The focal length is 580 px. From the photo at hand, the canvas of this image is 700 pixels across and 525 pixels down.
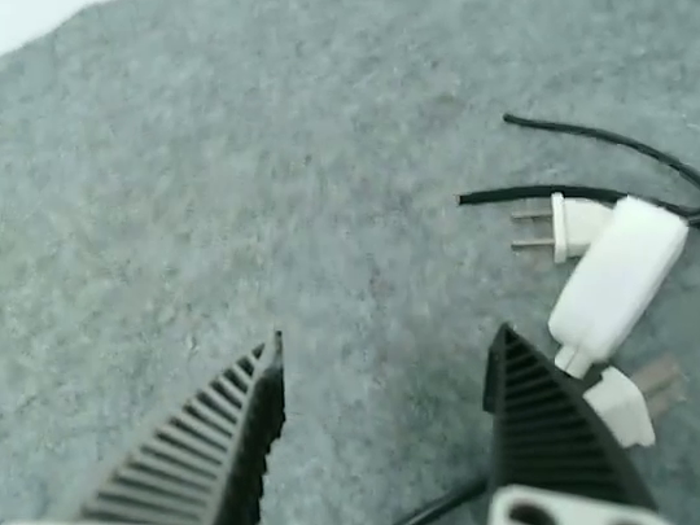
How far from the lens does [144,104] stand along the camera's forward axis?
0.282 meters

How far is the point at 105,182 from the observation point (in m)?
0.267

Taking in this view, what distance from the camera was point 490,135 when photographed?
0.742 feet

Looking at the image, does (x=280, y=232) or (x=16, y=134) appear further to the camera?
(x=16, y=134)

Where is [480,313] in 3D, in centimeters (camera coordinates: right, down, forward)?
(4.4, 1.7, 19.8)

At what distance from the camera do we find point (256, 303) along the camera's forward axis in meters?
0.220

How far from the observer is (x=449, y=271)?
0.207 meters

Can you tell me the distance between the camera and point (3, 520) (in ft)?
0.687

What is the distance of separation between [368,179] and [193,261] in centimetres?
7.8

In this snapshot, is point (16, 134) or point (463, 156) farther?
point (16, 134)

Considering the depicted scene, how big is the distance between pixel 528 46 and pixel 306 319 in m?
0.143

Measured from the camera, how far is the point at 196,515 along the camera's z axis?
0.079 m

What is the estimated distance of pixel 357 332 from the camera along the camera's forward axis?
0.676 feet

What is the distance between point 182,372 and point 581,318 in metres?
0.139

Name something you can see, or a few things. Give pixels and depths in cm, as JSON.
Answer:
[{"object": "long socket", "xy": [618, 276], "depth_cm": 17.3}, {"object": "pronged plug", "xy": [558, 228], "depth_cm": 19.8}]

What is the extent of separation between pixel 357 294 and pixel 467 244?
4.4 cm

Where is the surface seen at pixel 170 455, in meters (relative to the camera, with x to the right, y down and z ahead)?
(-0.028, 0.030, 0.090)

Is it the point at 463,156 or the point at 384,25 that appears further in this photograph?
the point at 384,25
